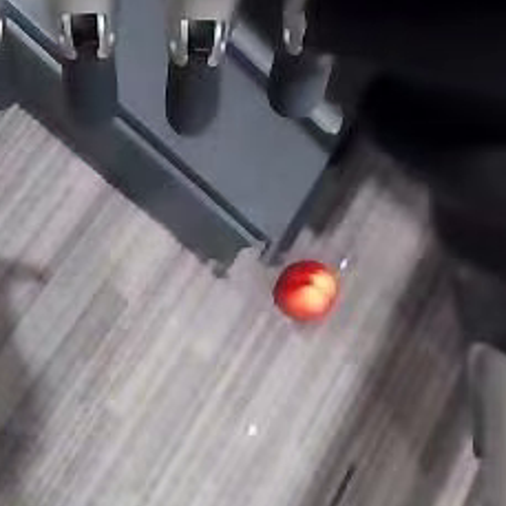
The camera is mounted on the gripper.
In reality, the red ball located at x=306, y=290 is 6.4 cm wide.
The camera sees the red ball located at x=306, y=290 at a depth of 67.2 cm.
